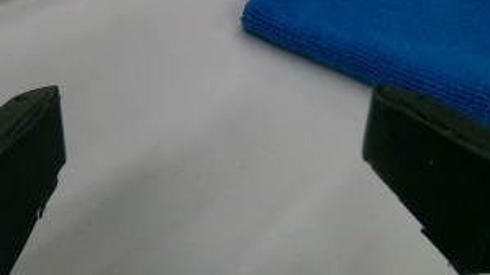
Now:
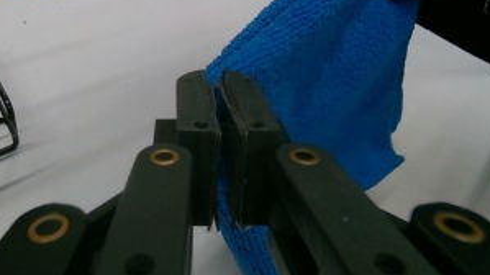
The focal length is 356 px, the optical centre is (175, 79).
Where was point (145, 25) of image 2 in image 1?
out of view
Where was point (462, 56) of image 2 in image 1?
out of view
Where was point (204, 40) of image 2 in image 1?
out of view
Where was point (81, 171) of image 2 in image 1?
out of view
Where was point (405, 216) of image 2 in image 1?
out of view
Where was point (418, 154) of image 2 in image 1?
out of view
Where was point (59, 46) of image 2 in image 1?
out of view
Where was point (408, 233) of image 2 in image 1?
on the gripper
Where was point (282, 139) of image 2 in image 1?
on the gripper
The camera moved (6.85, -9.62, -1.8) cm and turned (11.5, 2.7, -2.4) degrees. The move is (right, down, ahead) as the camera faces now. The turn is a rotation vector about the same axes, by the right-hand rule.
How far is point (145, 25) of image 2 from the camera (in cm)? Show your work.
In image 1: out of view, so can't triangulate
Depth by eye ≈ 38.8 cm
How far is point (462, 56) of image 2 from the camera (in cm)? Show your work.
In image 1: out of view, so can't triangulate
Depth by eye ≈ 45.8 cm
